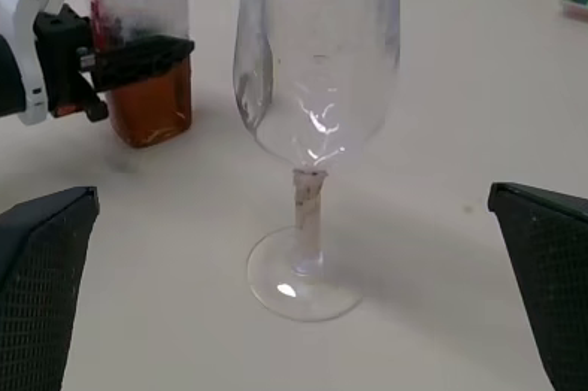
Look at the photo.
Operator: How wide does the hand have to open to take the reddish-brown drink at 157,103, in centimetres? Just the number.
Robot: 5.8
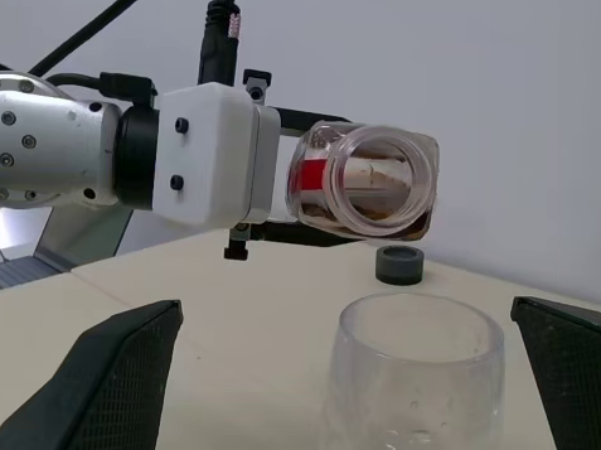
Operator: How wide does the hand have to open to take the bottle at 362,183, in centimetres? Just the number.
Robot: 5.4
